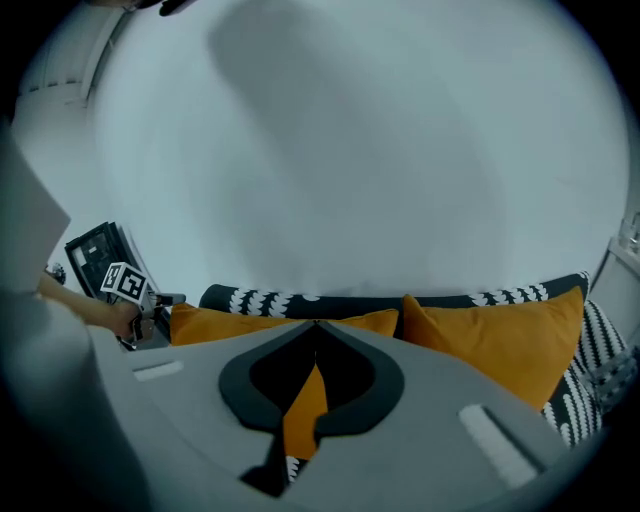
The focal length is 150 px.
What's the z-distance of the surface at x=392, y=305 from the camera?
(A) 28.9 cm (B) 97.6 cm (C) 53.2 cm (D) 15.8 cm
A
What's the z-distance of the surface at x=190, y=197 from the camera?
(A) 31.1 cm (B) 46.2 cm
A
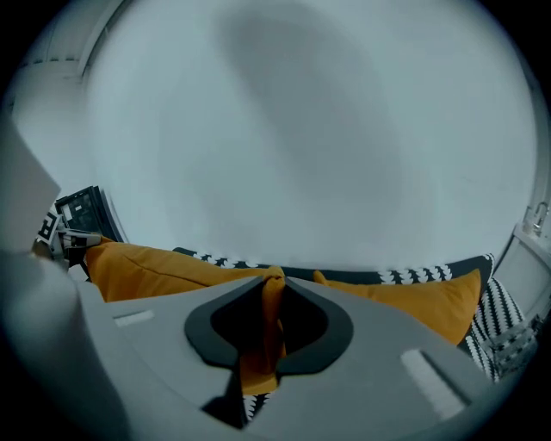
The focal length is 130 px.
What's the z-distance of the surface at x=263, y=136 from the camera?
(A) 24.3 cm (B) 39.5 cm
A
What's the z-distance of the surface at x=240, y=262 from the camera?
(A) 39.7 cm (B) 23.1 cm
A
